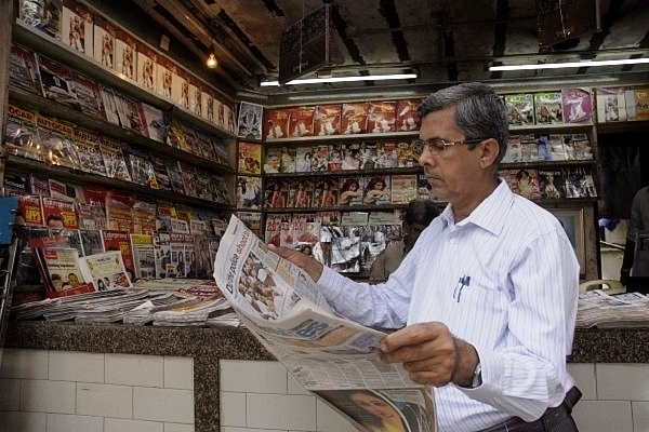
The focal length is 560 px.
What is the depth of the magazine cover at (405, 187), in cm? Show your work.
Opposite edges: (404, 174), (404, 204)
True size: about 26.6 cm
Apparent size = 204 - 174 = 30 px
Distance = focal length * true size / apparent size = 560 * 26.6 / 30 = 496.5 cm
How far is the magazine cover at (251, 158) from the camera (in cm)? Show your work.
Opposite edges: (250, 142), (250, 174)
True size: about 30.0 cm
Apparent size = 174 - 142 = 32 px
Distance = focal length * true size / apparent size = 560 * 30.0 / 32 = 525.0 cm
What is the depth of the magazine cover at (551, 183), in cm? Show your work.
Opposite edges: (551, 170), (551, 199)
True size: about 25.4 cm
Apparent size = 199 - 170 = 29 px
Distance = focal length * true size / apparent size = 560 * 25.4 / 29 = 490.5 cm
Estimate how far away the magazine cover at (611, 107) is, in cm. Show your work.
Opposite edges: (611, 88), (611, 122)
True size: about 29.3 cm
Apparent size = 122 - 88 = 34 px
Distance = focal length * true size / apparent size = 560 * 29.3 / 34 = 482.6 cm
